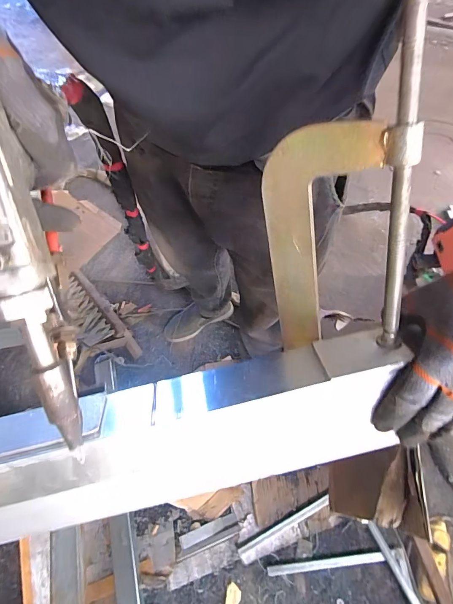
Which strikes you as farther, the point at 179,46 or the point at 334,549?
the point at 334,549

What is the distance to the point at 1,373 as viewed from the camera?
3.938 ft

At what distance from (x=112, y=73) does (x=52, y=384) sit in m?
0.24

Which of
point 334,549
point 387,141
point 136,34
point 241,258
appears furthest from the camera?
point 334,549

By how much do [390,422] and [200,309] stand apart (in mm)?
925

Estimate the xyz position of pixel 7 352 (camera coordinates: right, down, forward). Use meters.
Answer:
(-0.818, 0.188, 1.238)

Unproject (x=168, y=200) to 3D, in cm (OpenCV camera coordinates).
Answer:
(-10.1, -17.7, 58.0)

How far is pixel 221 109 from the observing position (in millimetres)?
289

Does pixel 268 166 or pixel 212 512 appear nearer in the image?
pixel 268 166

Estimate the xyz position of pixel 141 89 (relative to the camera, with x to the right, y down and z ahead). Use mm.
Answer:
(-69, -173, 271)

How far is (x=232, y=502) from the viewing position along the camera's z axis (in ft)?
3.23

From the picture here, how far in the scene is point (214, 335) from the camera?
1.27 meters

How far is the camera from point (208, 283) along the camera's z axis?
100.3cm

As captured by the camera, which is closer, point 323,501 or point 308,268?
point 308,268

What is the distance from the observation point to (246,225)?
54.8 centimetres

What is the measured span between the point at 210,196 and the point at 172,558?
0.98 metres

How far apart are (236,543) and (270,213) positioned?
1.01 m

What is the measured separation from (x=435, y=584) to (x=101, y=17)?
1.27 meters

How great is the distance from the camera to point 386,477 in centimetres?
54.6

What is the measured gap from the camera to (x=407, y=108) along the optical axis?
0.638ft

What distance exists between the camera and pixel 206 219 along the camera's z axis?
0.54 meters

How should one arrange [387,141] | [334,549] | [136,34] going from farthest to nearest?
1. [334,549]
2. [136,34]
3. [387,141]

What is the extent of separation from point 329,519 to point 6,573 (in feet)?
3.05
